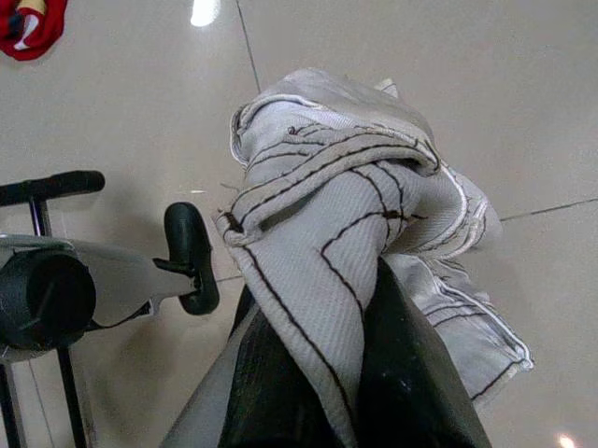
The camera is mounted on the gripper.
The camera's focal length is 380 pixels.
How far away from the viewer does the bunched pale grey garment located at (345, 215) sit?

That's 2.6 inches.

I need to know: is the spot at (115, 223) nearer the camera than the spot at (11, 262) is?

No.

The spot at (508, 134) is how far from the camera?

That's 22.1 inches.

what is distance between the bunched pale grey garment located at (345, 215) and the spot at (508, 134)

That's roughly 23.5 inches.

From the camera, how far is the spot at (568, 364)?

About 22.5 inches.

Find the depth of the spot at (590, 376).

Roughly 22.4 inches.

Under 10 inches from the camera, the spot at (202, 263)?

No.

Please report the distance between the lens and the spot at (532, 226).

It's 22.2 inches away.

